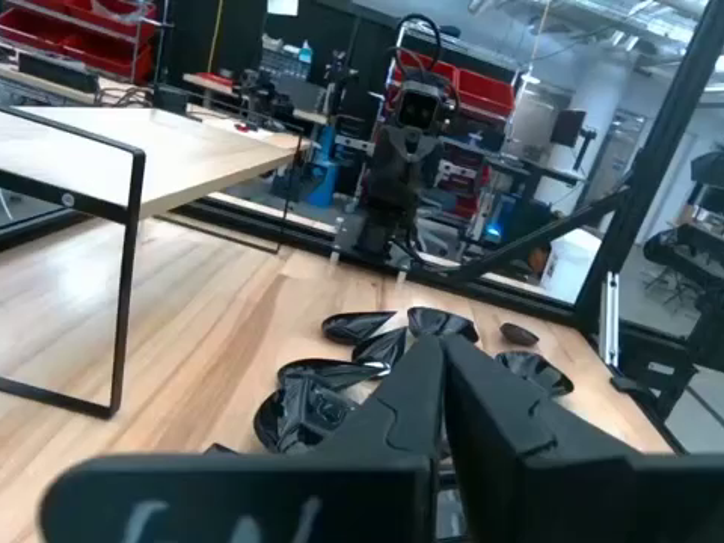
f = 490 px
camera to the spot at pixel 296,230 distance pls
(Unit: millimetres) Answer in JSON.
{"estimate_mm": 802}
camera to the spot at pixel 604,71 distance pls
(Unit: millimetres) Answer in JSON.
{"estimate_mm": 4059}
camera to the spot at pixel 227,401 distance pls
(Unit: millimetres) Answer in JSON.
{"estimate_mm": 385}
